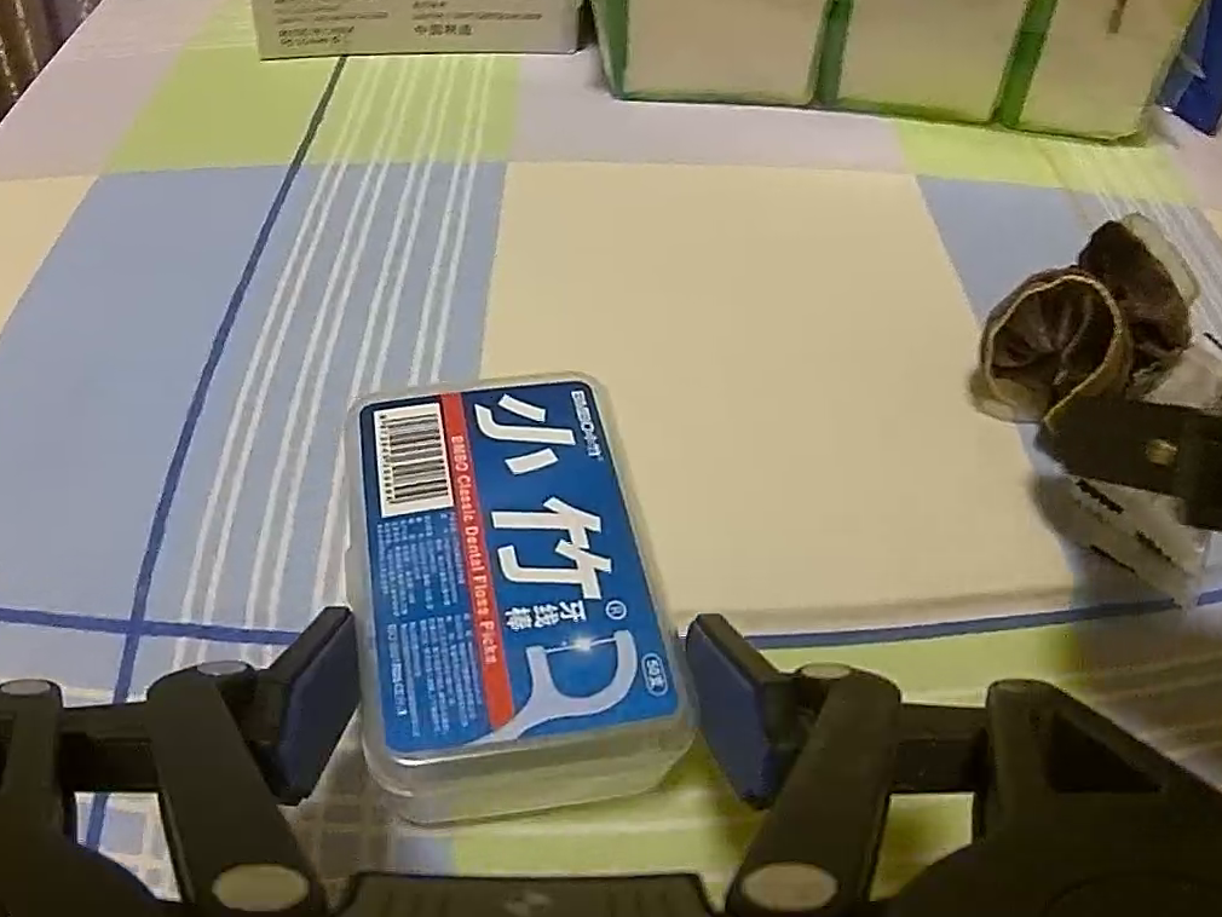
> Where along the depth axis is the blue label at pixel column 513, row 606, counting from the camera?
Close to 14.5 cm.
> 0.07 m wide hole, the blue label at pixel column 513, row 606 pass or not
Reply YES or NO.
YES.
